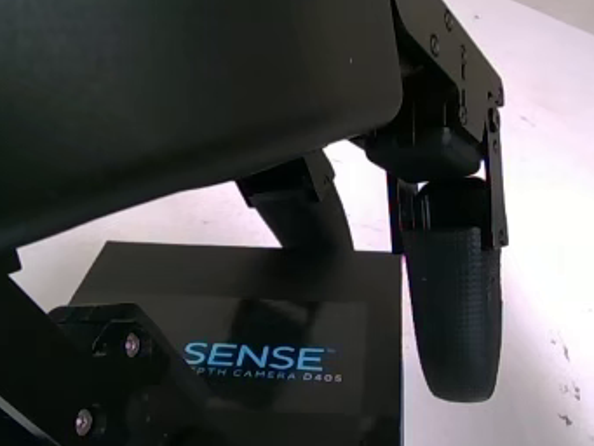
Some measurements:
How far back from the lens is the spot at pixel 446,420? Report lengths in cm. Round it.
Answer: ~25 centimeters
Please compute the straight-line distance between the spot at pixel 551,443 and the spot at pixel 244,227. Report lengths in cm. Round it.
Answer: ~15 centimeters
What is the distance between the camera and the spot at pixel 575,415? Report lengths in cm. Round it.
Answer: ~27 centimeters
How much distance lies between the spot at pixel 438,425 and the spot at pixel 575,415, point to point? Report lengths in cm. Round it.
Answer: ~7 centimeters
Let me know the depth of the spot at pixel 549,91. Report lengths in cm. Round it.
Answer: ~46 centimeters
What is the true 3D distance from the spot at pixel 549,91 to the spot at pixel 446,420? Report lengths in cm. Round it.
Answer: ~29 centimeters
